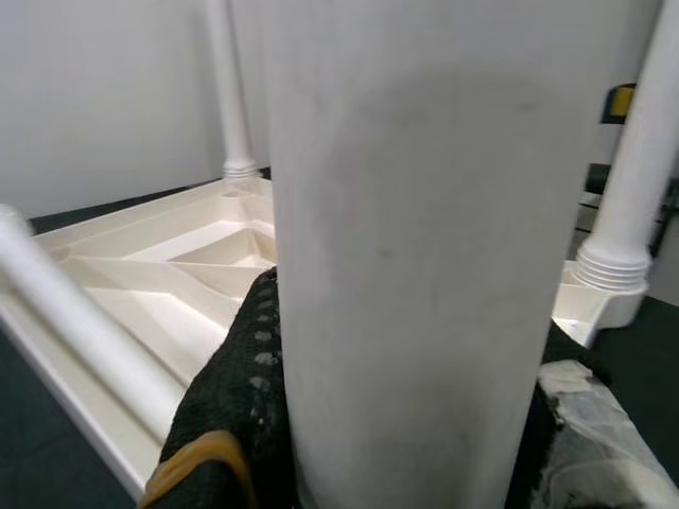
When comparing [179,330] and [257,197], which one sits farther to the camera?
[257,197]

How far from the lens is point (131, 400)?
22.6 cm

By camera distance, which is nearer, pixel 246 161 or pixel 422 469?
pixel 422 469

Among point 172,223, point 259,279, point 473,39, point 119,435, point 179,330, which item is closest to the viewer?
point 473,39

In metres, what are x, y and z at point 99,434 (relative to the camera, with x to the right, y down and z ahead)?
(-0.119, 0.093, 0.212)

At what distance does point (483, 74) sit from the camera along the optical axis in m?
0.049

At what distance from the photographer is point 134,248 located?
43.6 cm

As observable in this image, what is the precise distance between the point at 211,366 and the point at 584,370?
54mm

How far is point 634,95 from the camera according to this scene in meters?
0.302

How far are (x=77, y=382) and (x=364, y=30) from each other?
262 mm

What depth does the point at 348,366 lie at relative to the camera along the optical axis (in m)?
0.054

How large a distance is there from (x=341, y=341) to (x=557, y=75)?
0.041m

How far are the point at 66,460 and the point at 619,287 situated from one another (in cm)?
35.9

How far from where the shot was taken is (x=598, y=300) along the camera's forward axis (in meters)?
0.298

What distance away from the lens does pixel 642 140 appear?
29.6 centimetres

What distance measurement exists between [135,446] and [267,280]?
6.82 inches

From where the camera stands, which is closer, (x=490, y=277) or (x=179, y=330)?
(x=490, y=277)

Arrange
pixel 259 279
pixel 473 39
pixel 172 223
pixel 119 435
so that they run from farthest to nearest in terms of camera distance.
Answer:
1. pixel 172 223
2. pixel 119 435
3. pixel 259 279
4. pixel 473 39

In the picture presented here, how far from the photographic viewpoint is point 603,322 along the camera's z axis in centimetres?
31.0

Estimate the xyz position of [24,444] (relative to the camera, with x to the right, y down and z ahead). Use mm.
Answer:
(-175, 110, 239)

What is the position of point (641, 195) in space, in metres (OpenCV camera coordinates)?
(0.211, -0.036, 0.299)

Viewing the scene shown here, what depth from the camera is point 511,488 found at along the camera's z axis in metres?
0.061

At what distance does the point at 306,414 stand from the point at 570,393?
0.036m
